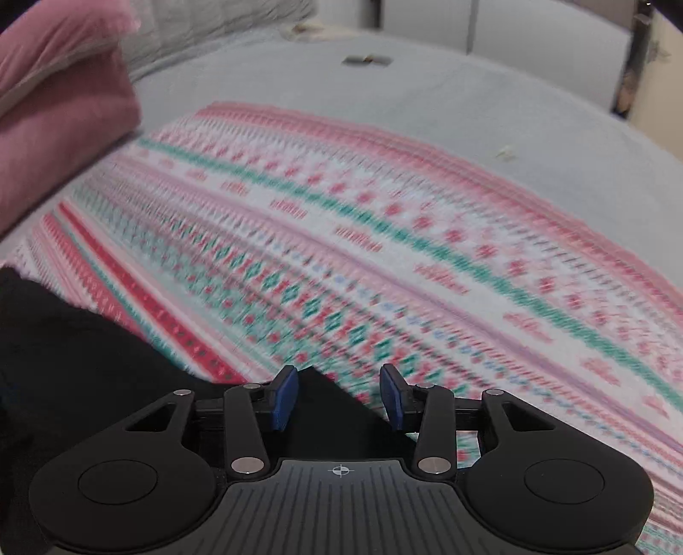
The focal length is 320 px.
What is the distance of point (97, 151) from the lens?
1.114 feet

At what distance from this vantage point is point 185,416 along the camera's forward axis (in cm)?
7.2

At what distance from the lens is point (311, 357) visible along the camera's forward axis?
0.555ft

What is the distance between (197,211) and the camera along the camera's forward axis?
24.6 centimetres

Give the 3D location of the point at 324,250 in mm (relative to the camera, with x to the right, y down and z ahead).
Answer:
(-16, -32, 215)

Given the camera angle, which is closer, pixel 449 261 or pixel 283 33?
pixel 449 261

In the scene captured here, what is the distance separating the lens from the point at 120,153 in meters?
0.338

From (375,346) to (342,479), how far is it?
0.120 m

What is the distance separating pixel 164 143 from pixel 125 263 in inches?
8.57

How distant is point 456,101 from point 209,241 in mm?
410

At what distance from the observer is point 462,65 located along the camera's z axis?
1.996ft

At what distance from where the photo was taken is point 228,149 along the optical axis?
0.988 ft

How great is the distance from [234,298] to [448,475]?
171 mm

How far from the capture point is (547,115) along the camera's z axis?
410mm

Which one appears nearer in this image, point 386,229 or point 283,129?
point 386,229

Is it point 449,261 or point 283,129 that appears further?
point 283,129

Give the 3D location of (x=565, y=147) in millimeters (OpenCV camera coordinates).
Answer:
(296, -203, 322)

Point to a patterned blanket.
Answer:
(427, 255)
